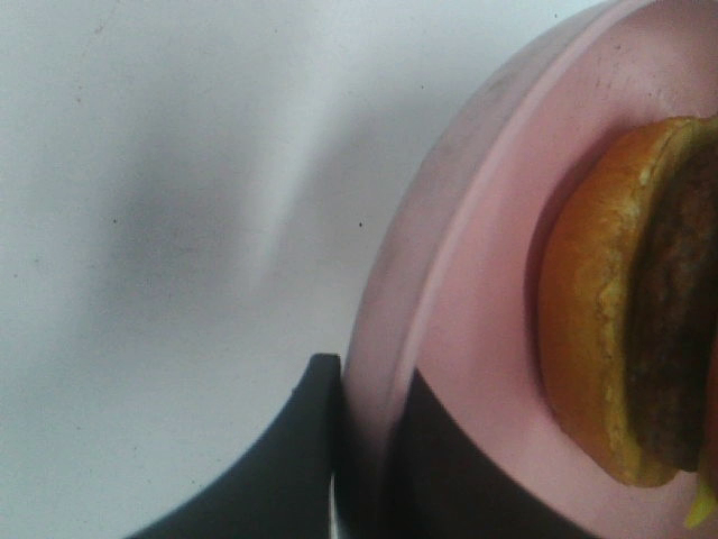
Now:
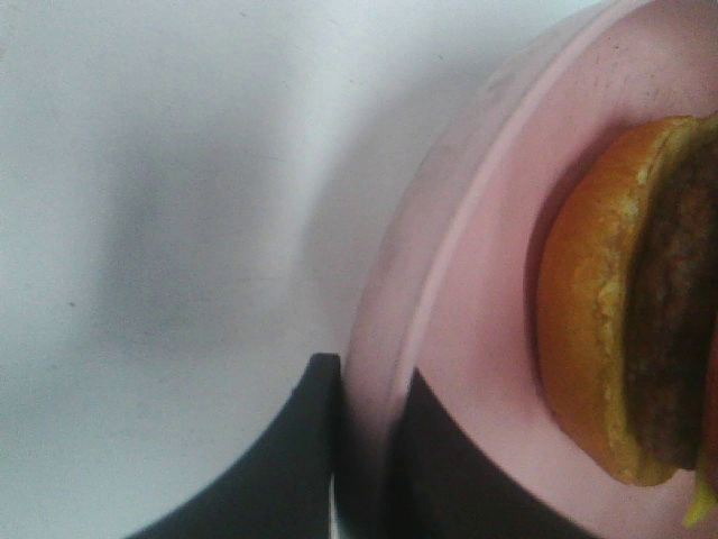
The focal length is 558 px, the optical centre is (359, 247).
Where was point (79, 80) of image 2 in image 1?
[155, 56]
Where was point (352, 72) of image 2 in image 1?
[352, 86]
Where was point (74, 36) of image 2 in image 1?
[157, 26]
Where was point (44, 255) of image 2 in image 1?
[111, 175]
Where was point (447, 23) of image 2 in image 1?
[428, 63]
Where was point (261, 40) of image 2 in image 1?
[287, 52]
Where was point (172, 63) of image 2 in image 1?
[221, 56]
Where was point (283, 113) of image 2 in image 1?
[296, 107]
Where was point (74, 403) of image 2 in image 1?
[114, 291]
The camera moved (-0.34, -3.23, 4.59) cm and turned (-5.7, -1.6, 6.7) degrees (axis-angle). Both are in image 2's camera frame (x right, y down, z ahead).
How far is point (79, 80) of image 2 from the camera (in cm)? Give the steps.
In image 1: (155, 56)
Lens distortion: small
Corrected for the turn = (155, 56) rotated by (5.7, 1.6, -6.7) degrees = (140, 20)
Disparity in x = 140 - 79 = 61 px
Pixels from centre = 140 - 359 = -219 px
Depth = (focal length * move right - pixels from centre * move ahead) / disparity = (558 * (-0.34) - (-219) * 4.59) / 61 = (-189.72 - (-1005.21)) / 61 = 815.49 / 61 = 13.4 cm
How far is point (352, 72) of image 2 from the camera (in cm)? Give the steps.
In image 1: (352, 86)
Lens distortion: small
Corrected for the turn = (352, 86) rotated by (5.7, 1.6, -6.7) degrees = (345, 25)
Disparity in y = 25 - 72 = -47 px
Pixels from centre = 25 - 247 = -222 px
Depth = (focal length * move down - pixels from centre * move ahead) / disparity = (558 * (-3.23) - (-222) * 4.59) / (-47) = (-1802.34 - (-1018.98)) / (-47) = -783.36 / (-47) = 16.7 cm
